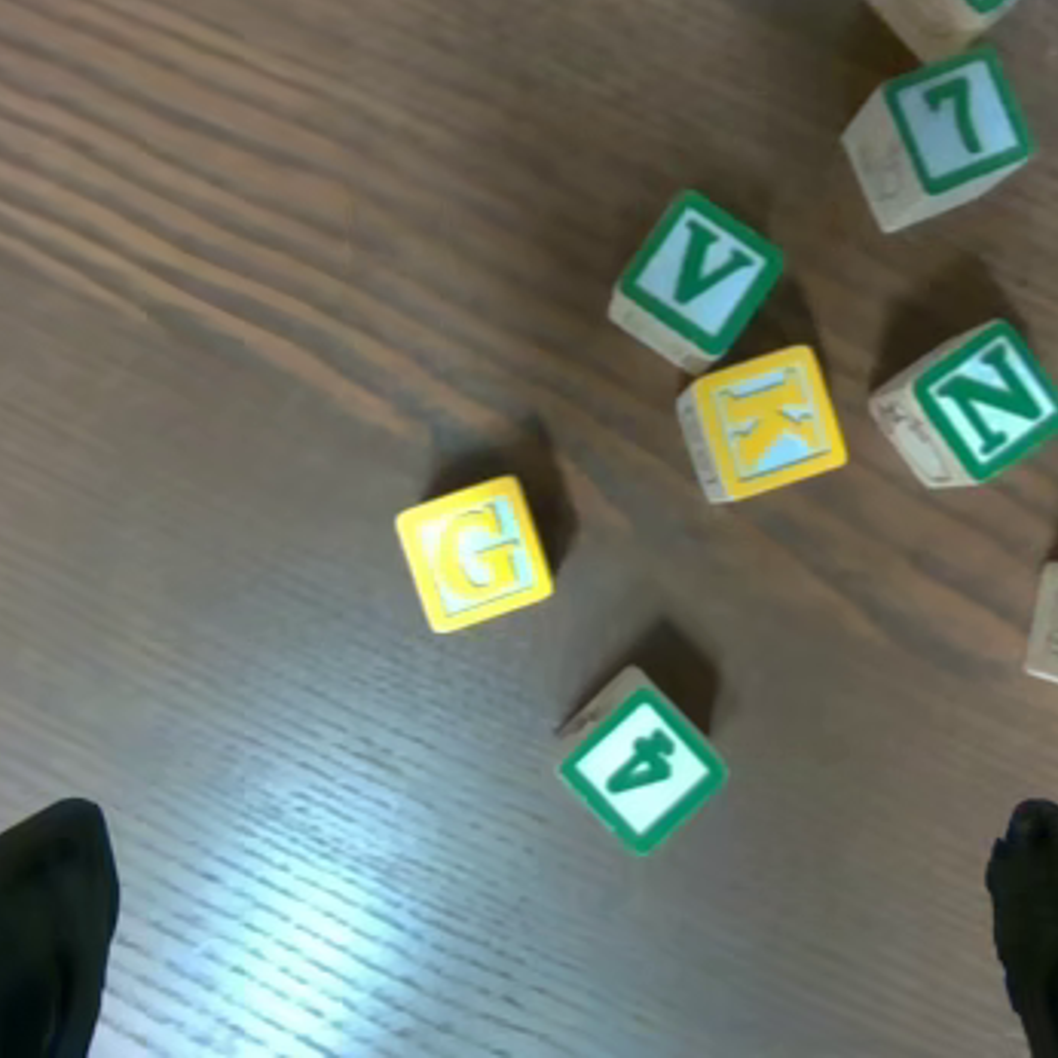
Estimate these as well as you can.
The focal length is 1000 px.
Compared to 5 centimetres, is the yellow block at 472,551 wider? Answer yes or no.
No
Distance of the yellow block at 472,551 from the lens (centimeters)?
About 23.3 centimetres
